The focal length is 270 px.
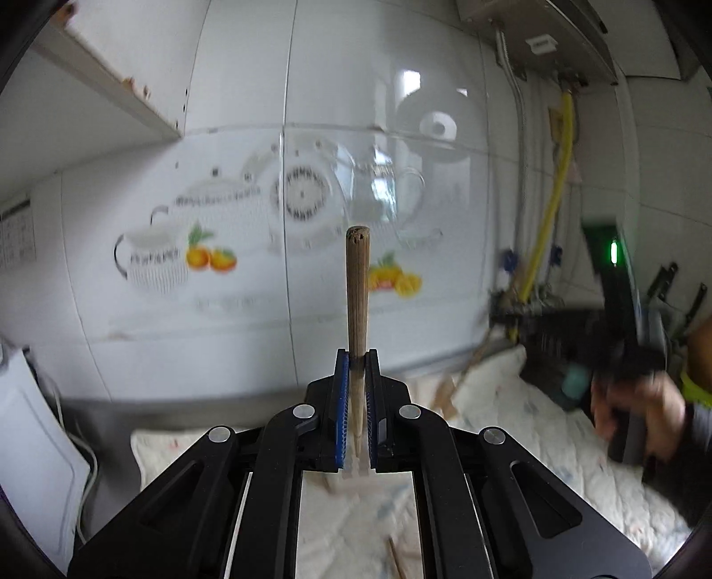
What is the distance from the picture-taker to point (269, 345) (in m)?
0.35

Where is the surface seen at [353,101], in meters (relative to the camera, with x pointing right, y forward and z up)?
(-0.007, 0.292, 0.237)

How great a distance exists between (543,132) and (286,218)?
1.819 feet

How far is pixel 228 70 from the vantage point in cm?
22.4

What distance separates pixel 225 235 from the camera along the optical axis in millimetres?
291

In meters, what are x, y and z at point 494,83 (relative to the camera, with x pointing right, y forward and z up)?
(0.245, 0.348, 0.371)

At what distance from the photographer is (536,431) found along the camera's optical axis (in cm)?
38.2

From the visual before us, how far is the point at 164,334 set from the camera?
29.3 cm

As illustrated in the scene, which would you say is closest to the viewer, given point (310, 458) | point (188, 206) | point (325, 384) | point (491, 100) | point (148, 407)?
point (310, 458)

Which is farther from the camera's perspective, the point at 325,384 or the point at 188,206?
the point at 188,206

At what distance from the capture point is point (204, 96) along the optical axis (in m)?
0.23

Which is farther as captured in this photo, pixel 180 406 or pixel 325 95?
pixel 180 406

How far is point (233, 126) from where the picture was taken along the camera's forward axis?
0.25 meters

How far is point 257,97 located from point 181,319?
290 mm

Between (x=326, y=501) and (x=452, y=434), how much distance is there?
0.35m

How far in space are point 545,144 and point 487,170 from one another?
0.727 feet

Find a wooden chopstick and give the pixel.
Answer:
(357, 290)

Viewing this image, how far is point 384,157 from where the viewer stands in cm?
33.0
